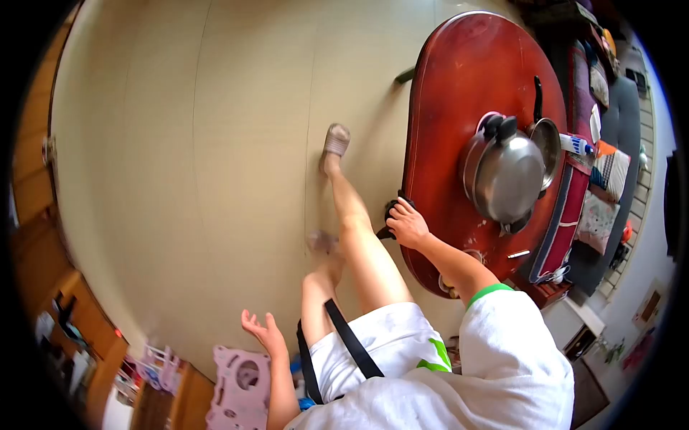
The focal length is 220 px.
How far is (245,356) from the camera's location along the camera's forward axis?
139.3 cm

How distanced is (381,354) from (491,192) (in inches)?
17.11

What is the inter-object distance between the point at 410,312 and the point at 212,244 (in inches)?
48.49

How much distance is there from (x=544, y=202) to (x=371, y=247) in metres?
0.775

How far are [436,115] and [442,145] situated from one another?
0.268ft

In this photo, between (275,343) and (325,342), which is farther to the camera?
(325,342)

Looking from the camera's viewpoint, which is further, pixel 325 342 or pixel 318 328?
pixel 318 328

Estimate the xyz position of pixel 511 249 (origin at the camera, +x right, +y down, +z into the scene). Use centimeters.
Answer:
(70.6, 18.3, 72.6)

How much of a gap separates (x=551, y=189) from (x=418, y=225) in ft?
2.286

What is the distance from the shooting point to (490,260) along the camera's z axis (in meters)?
0.741

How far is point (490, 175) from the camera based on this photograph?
1.429ft

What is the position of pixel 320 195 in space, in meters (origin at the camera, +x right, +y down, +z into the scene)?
(-0.117, -0.053, 1.079)

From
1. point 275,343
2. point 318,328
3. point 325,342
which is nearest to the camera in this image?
point 275,343

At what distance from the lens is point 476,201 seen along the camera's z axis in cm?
50.3

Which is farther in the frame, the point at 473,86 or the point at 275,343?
the point at 473,86

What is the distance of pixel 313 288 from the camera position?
64.7 centimetres

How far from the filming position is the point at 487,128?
16.91 inches

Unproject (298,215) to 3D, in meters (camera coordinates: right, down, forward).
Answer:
(-0.234, 0.046, 1.103)

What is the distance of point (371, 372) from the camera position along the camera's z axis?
1.048 ft

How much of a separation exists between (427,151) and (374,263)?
1.046 ft

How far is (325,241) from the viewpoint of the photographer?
1105 mm

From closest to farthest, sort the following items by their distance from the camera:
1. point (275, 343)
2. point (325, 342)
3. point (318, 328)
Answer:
point (275, 343) < point (325, 342) < point (318, 328)

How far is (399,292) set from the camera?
479 mm
